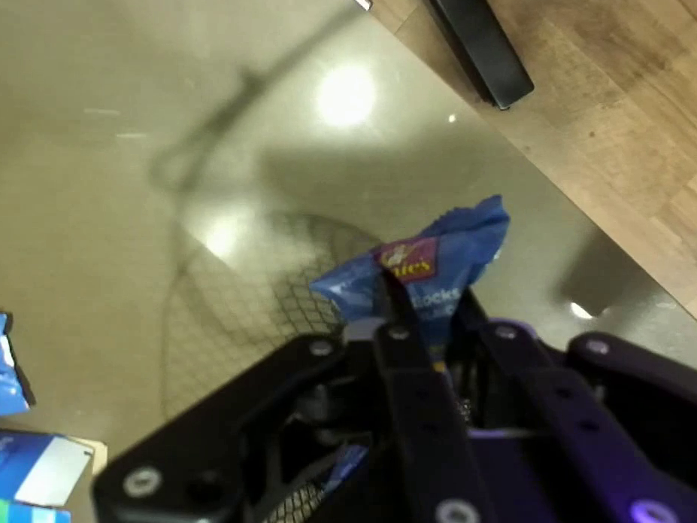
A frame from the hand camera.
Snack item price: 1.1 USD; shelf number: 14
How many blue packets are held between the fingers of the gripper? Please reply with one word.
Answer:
One
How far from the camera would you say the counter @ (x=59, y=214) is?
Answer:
It's roughly 327 mm from the lens.
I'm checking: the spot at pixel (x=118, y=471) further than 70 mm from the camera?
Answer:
yes
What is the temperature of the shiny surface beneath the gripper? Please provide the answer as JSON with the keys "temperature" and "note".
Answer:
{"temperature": null, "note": "The temperature cannot be determined from the photo."}
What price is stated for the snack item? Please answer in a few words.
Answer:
1.1 USD
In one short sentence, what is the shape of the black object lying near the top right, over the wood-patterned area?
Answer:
It is a long, straight bar.
